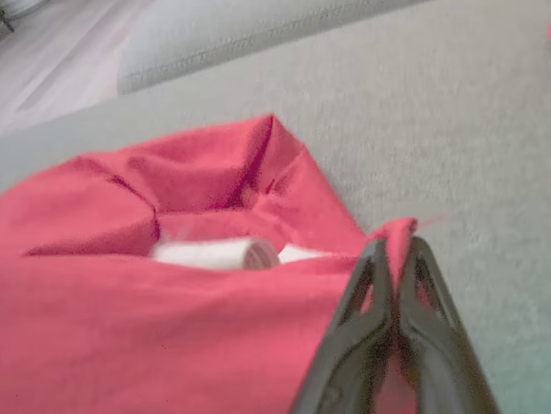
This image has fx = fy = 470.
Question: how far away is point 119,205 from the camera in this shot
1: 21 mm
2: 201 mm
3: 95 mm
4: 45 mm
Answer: 2

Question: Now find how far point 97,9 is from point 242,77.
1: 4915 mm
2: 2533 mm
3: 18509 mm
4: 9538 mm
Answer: 2

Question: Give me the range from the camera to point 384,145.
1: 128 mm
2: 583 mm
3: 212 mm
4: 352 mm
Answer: 3

